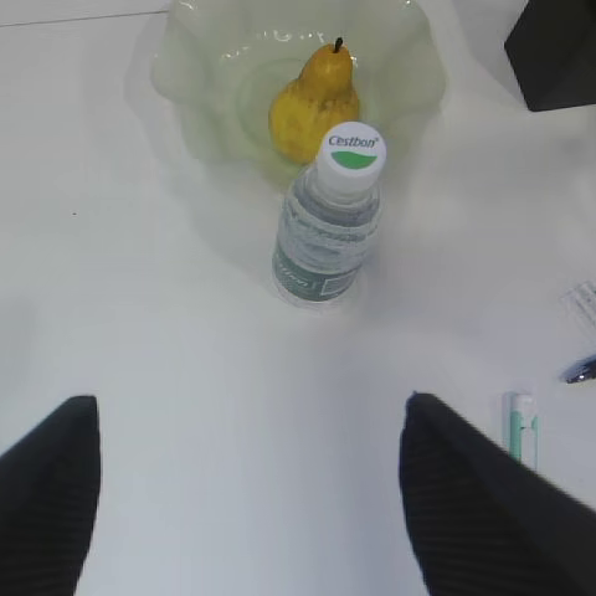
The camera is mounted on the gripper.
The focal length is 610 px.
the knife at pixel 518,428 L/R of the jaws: Right.
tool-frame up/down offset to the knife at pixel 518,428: The TCP, moving up or down in the gripper's own frame to center on the knife at pixel 518,428, needs to go 7 inches down.
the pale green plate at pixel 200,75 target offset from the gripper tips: Left: 1 inch / up: 2 inches / forward: 16 inches.
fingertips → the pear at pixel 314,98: 14 inches.
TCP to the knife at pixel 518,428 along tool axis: 10 inches.
